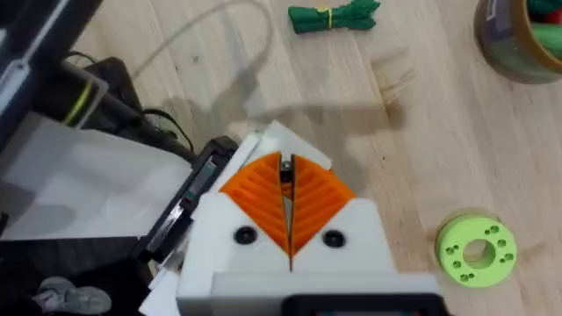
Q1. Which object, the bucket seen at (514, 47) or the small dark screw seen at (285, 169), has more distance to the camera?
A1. the bucket

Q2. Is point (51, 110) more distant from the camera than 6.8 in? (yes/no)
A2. no

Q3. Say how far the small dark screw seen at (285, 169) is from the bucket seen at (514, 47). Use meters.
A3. roughly 0.290 m

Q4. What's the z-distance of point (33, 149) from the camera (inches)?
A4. roughly 5.0 in

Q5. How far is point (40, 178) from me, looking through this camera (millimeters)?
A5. roughly 135 mm

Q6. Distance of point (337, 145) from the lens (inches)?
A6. roughly 15.7 in

